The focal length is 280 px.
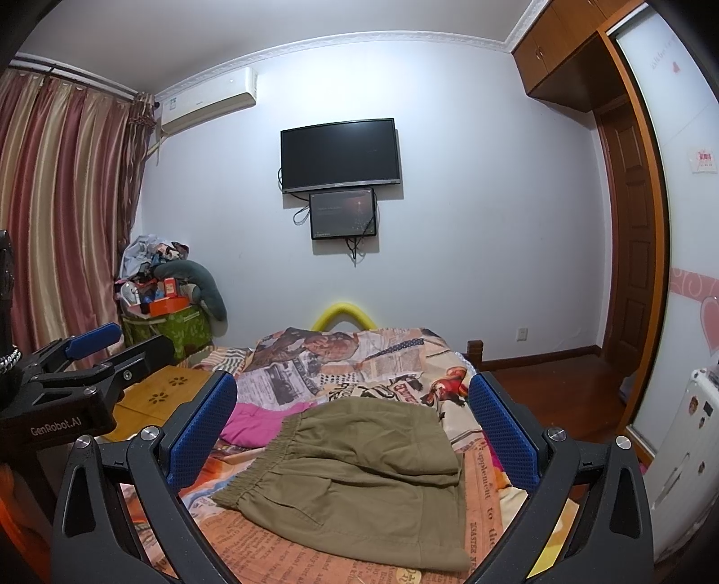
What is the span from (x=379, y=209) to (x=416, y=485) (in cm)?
152.7

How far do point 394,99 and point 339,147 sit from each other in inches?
20.89

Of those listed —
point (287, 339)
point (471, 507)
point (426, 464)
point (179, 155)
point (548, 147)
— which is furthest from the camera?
point (179, 155)

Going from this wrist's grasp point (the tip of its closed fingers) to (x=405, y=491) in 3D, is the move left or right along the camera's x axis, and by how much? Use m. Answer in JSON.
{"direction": "right", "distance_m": 0.087}

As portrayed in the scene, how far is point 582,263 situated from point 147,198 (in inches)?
139.74

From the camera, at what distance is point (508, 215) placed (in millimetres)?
1571

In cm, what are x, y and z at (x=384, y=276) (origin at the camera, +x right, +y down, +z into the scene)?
(20.7, -14.0, 172.9)

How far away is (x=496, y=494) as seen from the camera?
0.323 metres

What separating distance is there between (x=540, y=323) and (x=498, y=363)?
0.441m

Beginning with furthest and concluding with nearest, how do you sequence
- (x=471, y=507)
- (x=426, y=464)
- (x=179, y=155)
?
(x=179, y=155)
(x=426, y=464)
(x=471, y=507)

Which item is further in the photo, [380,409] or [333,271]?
[333,271]

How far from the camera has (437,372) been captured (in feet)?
2.457

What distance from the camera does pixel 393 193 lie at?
1616 millimetres

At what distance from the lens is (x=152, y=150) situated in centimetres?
167.5

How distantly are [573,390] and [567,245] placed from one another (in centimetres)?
103.1

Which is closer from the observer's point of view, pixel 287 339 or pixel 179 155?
pixel 287 339

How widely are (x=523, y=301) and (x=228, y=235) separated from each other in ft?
6.930

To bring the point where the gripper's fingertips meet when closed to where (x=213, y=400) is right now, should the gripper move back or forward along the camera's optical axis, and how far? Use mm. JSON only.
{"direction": "back", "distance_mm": 42}

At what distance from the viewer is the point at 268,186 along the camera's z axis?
5.501ft

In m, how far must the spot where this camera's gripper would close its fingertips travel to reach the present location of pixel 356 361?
0.812

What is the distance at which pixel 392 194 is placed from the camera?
1.617m

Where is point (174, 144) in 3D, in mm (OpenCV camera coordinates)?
(-1436, -1251, 1660)

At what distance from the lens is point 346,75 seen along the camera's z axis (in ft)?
4.778

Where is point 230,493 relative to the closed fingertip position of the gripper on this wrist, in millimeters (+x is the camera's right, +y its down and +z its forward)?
(-189, 268, 195)

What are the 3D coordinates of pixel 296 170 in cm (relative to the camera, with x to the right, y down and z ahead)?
(-34.0, -78.9, 156.9)

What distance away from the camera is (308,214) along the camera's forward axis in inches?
66.73

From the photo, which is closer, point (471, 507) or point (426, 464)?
point (471, 507)
